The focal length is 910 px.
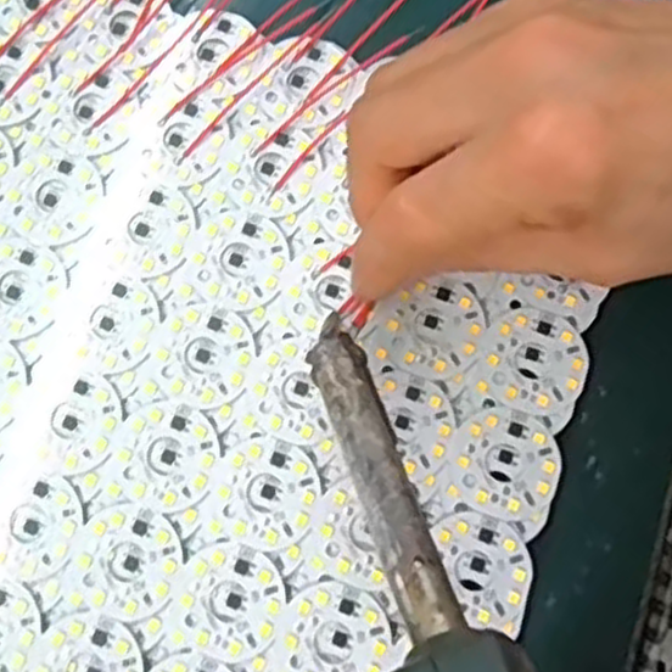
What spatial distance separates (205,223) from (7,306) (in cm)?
6.5

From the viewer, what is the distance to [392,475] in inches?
8.59

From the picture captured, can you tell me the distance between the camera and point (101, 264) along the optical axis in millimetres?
273

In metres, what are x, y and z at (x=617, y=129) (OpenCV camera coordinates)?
(0.058, -0.043, 0.190)

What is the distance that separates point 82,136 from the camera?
278 mm

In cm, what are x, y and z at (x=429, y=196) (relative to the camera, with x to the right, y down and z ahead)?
(2.2, -3.3, 21.3)

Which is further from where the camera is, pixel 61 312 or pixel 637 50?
pixel 61 312

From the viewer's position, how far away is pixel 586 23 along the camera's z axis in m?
0.201

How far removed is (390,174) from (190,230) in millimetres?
71

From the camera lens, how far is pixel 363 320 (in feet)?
0.903

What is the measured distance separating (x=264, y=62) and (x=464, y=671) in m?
0.188

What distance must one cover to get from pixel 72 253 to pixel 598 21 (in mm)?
164

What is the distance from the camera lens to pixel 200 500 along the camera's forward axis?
267 millimetres

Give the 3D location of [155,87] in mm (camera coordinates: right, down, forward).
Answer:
(-58, -80, 282)

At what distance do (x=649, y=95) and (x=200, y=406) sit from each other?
0.149 meters

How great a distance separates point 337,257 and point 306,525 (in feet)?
0.258

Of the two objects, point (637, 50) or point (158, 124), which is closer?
point (637, 50)

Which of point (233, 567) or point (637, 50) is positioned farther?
point (233, 567)

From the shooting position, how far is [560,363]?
0.909 ft

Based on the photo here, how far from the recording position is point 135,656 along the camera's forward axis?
26.1 cm

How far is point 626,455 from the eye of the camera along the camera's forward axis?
0.293m
